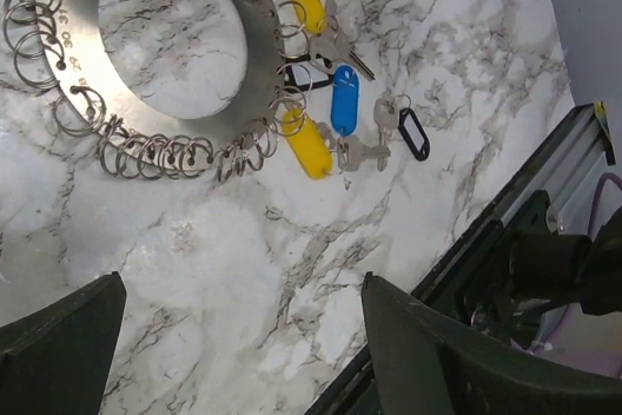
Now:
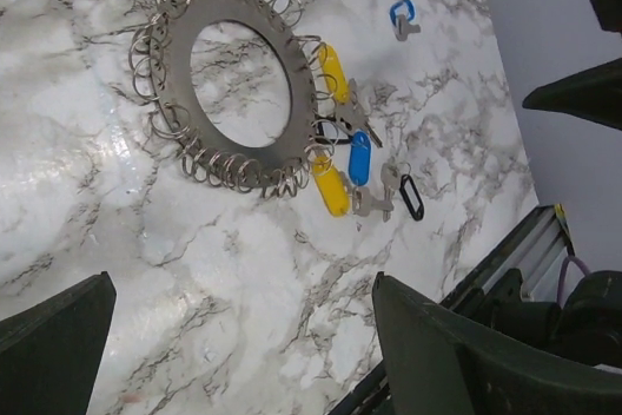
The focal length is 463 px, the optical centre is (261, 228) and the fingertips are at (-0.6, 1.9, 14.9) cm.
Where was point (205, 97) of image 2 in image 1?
[127, 65]
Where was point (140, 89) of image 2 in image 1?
[31, 74]
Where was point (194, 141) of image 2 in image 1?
[117, 130]
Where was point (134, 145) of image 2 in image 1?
[37, 150]
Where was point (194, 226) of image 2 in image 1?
[133, 232]
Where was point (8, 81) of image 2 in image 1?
out of view
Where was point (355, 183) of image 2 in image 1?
[339, 133]
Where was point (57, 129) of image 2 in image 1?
out of view
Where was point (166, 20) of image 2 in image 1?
out of view
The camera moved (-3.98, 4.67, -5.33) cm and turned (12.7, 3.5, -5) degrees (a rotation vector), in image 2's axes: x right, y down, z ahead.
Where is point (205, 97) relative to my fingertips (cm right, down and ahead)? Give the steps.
Match in image 1: (127, 65)
Lens distortion: small
With the camera's turn undone = (127, 65) rotated by (-12.7, -3.5, 5) degrees = (114, 160)
Parallax in x = 114 - 205 = -91 px
Pixels from centre = 114 - 261 = -147 px
Depth = (focal length * move right - pixels from centre * move ahead) / parallax = (463 * (-3.98) - (-147) * (-5.33)) / (-91) = (-1842.74 - 783.51) / (-91) = -2626.25 / (-91) = 28.9 cm
Right of the camera = (x - centre x) * depth / focal length = (205 - 261) * 28.9 / 463 = -3.5 cm
Down from the camera = (y - centre y) * depth / focal length = (97 - 228) * 28.9 / 463 = -8.2 cm
Offset = (right, down, depth) - fingertips = (-3.5, -8.2, 28.9) - (-0.6, 1.9, 14.9) = (-2.9, -10.1, 14.0) cm
Is that point where the fingertips would close? no
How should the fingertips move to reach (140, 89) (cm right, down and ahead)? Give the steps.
Match in image 1: (31, 74)
Lens distortion: small
With the camera's turn undone = (31, 74) rotated by (-12.7, -3.5, 5) degrees = (18, 159)
Parallax in x = 18 - 140 = -122 px
Pixels from centre = 18 - 261 = -243 px
Depth = (focal length * move right - pixels from centre * move ahead) / parallax = (463 * (-3.98) - (-243) * (-5.33)) / (-122) = (-1842.74 - 1295.19) / (-122) = -3137.93 / (-122) = 25.7 cm
Right of the camera = (x - centre x) * depth / focal length = (140 - 261) * 25.7 / 463 = -6.7 cm
Down from the camera = (y - centre y) * depth / focal length = (89 - 228) * 25.7 / 463 = -7.7 cm
Offset = (right, down, depth) - fingertips = (-6.7, -7.7, 25.7) - (-0.6, 1.9, 14.9) = (-6.1, -9.6, 10.8) cm
Is that point where the fingertips would close? no
